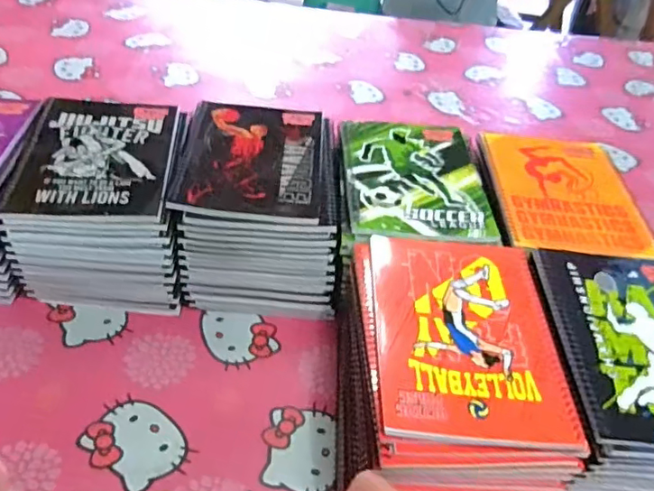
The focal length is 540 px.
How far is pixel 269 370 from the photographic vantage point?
21.12 inches

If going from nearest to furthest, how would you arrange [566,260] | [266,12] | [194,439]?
1. [194,439]
2. [566,260]
3. [266,12]

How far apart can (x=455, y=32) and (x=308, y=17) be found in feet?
1.070

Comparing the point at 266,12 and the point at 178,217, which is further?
the point at 266,12

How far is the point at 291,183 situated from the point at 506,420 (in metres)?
0.303

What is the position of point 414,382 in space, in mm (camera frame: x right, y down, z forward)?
(66, 104, 413)

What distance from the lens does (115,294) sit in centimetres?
55.5

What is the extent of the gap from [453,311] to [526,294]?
0.076 m

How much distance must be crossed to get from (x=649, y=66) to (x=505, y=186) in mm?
829

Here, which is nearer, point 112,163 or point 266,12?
point 112,163

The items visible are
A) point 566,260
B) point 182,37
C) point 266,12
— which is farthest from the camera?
point 266,12

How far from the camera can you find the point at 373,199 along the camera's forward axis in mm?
563

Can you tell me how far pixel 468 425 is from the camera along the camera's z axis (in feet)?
1.294

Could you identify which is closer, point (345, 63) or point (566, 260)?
point (566, 260)

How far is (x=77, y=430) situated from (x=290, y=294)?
9.24 inches

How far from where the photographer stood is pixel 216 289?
22.16 inches

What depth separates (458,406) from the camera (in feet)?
1.323

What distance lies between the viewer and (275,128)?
2.071ft

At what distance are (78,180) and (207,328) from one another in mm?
196

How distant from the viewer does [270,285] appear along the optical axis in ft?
1.834

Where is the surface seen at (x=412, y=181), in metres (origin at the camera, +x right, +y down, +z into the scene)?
(0.093, -0.069, 0.595)

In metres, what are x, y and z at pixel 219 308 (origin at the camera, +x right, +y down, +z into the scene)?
(-0.117, 0.068, 0.580)

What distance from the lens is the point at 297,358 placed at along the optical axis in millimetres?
551
